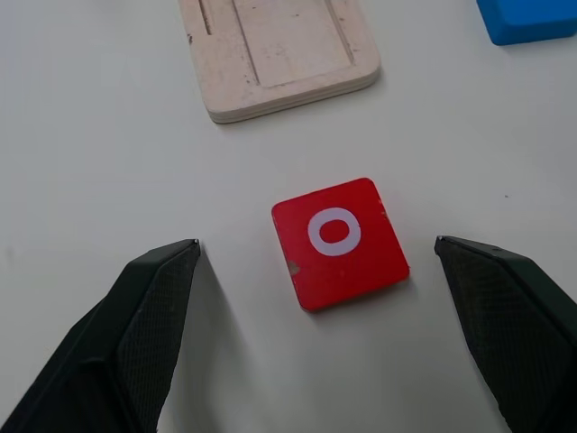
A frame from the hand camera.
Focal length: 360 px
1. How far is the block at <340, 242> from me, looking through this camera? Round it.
About 0.09 meters.
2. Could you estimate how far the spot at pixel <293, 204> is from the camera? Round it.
The depth is 0.10 meters.
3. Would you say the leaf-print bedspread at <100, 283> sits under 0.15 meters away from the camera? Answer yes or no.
I don't see the leaf-print bedspread anywhere in the frame.
